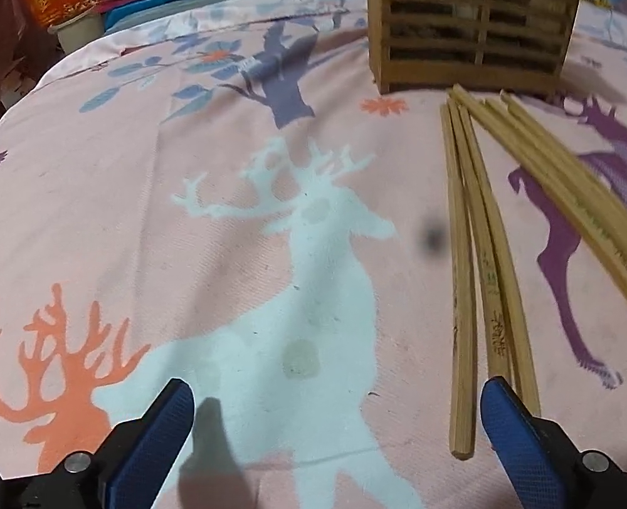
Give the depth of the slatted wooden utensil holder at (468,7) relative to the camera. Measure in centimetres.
20 centimetres
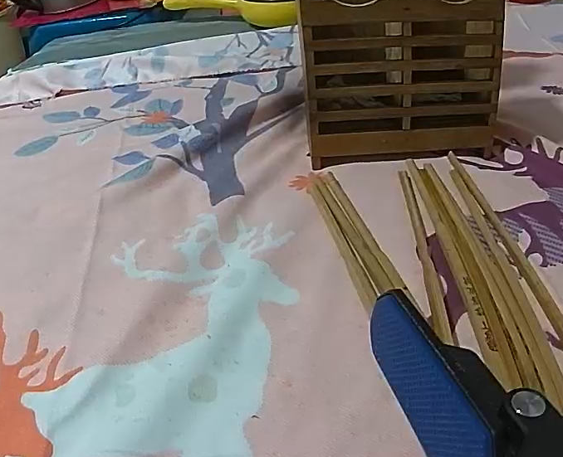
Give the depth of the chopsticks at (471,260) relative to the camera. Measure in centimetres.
27 centimetres
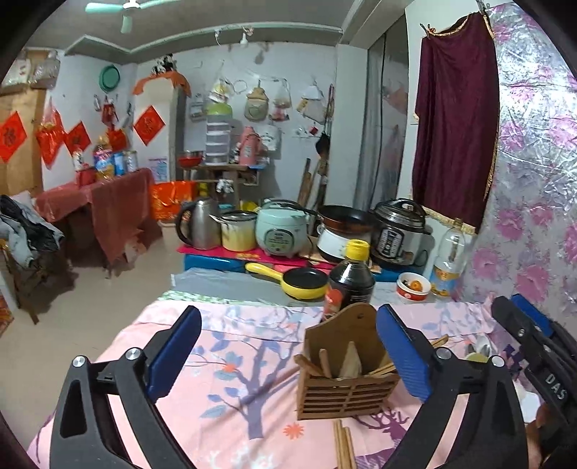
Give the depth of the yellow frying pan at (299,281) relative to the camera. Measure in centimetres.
67 centimetres
